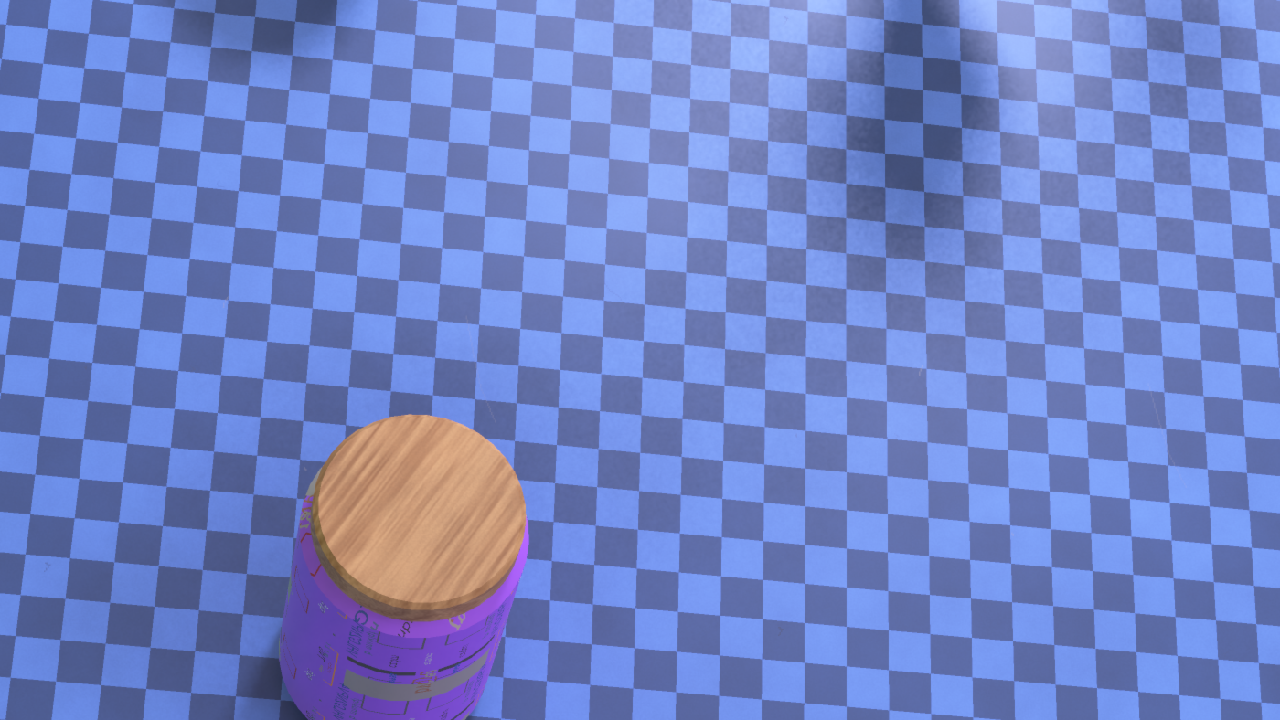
In this image, the depth of the spot at pixel 477,478 is roughly 122cm.
From the lens, the spot at pixel 330,103 is about 145cm away.
Seen from the camera, the spot at pixel 404,640 lies at a depth of 122cm.
Measured from the camera, the jar at 402,574 is 120cm away.
